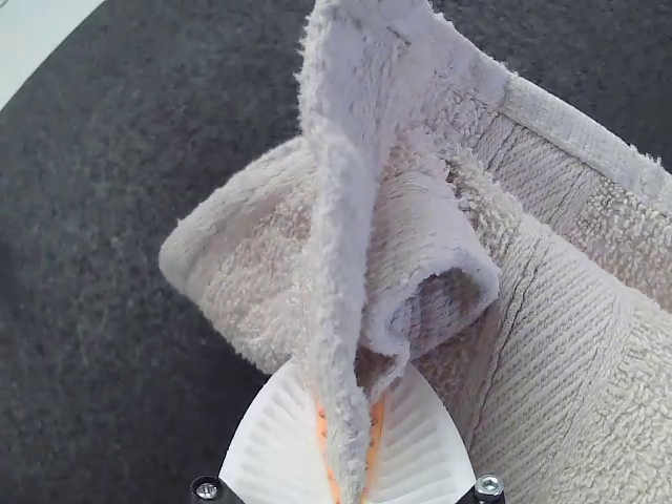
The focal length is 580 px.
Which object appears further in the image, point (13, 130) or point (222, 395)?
point (13, 130)

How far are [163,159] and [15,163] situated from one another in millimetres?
130

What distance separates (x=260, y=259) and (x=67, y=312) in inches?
5.13

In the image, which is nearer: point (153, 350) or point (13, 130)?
point (153, 350)

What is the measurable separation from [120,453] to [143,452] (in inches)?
0.47

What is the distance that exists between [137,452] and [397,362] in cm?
12.3

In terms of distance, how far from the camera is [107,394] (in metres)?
0.210

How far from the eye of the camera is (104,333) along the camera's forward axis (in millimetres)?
221

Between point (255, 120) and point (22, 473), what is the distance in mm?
195

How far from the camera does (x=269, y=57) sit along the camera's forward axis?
9.72 inches

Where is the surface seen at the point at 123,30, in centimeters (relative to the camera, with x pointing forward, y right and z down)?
(30.2, -13.5, -14.3)

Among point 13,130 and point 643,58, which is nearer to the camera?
point 643,58

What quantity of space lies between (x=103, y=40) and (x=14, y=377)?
209 mm

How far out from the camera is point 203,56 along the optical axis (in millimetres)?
264

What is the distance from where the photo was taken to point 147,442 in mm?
195

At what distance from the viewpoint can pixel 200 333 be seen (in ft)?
0.672

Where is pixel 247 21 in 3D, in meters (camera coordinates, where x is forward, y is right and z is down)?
(0.263, -0.048, -0.122)

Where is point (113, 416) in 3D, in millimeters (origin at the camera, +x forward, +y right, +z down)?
(205, -91, 60)

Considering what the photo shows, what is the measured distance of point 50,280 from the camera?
9.60 inches

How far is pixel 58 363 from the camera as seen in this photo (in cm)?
22.4

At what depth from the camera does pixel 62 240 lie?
251mm
